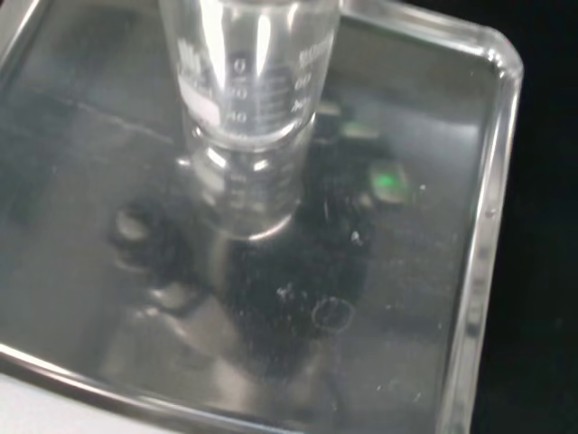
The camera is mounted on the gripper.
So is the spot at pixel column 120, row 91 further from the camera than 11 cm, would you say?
yes
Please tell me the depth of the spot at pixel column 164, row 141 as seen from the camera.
19 cm
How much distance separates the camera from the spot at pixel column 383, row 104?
20 cm
